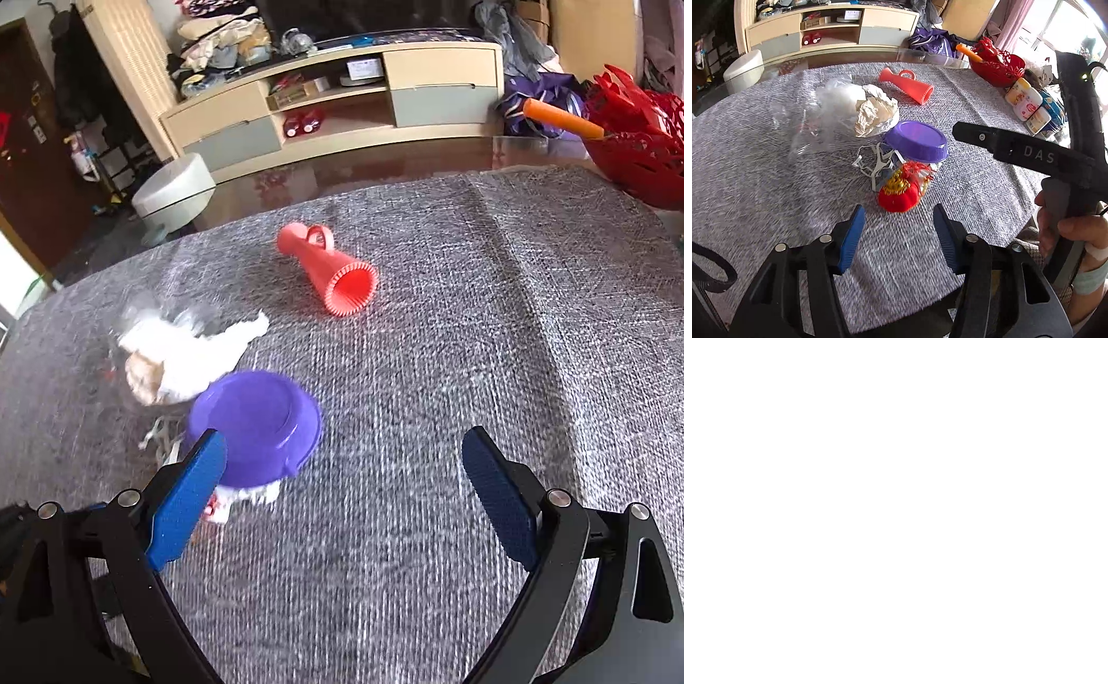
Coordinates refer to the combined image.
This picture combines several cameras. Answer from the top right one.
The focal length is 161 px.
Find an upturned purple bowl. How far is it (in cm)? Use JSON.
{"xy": [917, 142], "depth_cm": 16.0}
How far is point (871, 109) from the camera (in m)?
0.139
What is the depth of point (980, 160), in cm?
22.2
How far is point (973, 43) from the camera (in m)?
1.193
